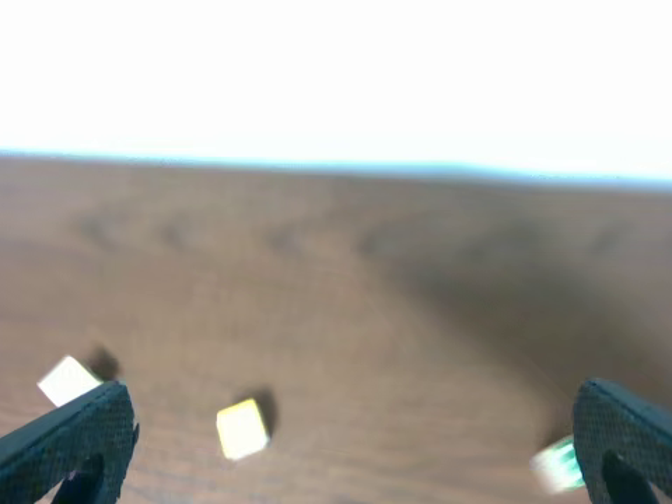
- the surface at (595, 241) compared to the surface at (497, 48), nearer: the surface at (497, 48)
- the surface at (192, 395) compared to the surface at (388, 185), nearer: the surface at (192, 395)
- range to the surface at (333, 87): 18.2 inches
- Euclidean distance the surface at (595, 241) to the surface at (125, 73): 20.8 inches
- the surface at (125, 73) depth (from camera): 18.7 inches
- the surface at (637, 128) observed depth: 18.3 inches
